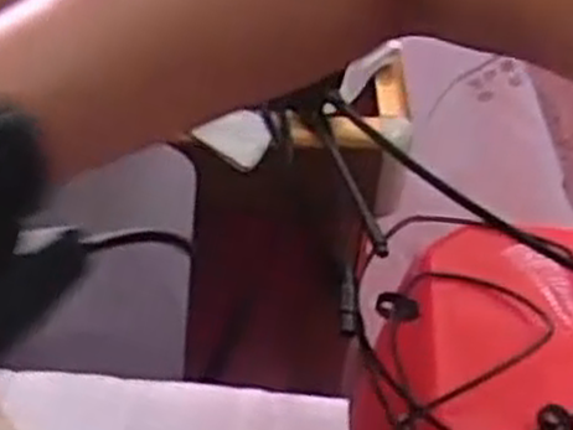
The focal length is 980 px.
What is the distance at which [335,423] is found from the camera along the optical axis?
0.41 metres

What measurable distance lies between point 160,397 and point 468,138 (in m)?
0.58

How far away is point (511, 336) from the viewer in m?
0.83

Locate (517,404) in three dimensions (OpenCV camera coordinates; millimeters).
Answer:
(169, 139, 760)

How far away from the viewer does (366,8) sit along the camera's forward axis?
32.1 centimetres

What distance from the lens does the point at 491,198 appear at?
999 millimetres

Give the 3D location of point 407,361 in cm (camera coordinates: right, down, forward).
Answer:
(10.1, 12.3, 85.6)

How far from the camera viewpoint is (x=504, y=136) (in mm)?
933

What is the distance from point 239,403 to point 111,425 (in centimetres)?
5.5

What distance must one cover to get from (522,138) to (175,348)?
1.852 ft

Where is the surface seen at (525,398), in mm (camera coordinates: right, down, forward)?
(175, 135, 761)

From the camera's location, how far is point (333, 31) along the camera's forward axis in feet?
1.08

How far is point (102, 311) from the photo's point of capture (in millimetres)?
445

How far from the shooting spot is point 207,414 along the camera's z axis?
407 millimetres

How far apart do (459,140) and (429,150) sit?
2.8 centimetres

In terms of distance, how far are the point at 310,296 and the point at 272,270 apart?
34 millimetres

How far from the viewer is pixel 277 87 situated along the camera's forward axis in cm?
34.3

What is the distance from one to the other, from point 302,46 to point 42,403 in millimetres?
179
